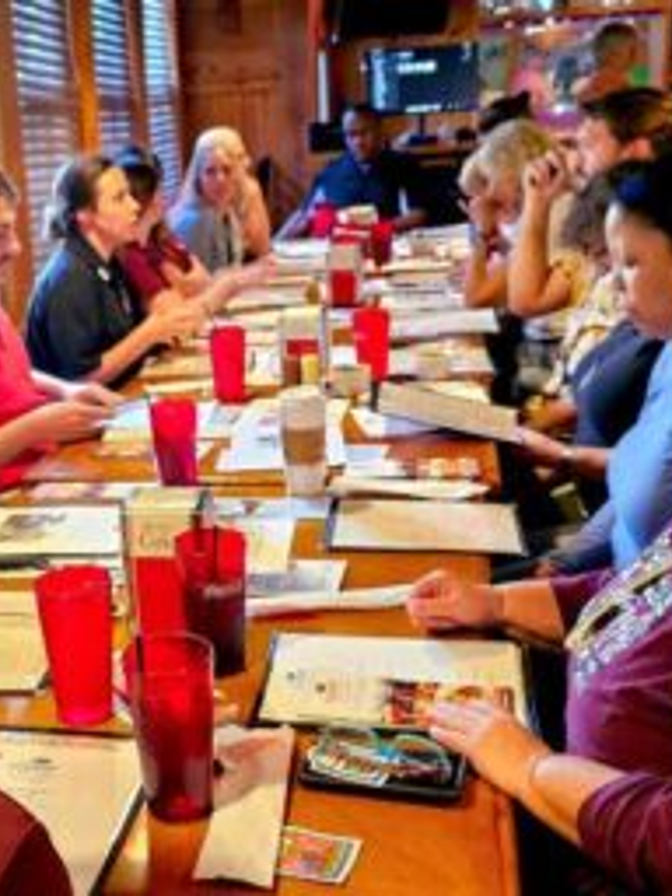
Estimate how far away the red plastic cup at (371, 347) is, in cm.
244.3
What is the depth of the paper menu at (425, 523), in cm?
159.8
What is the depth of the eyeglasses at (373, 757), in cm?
104.3
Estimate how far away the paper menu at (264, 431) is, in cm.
204.1
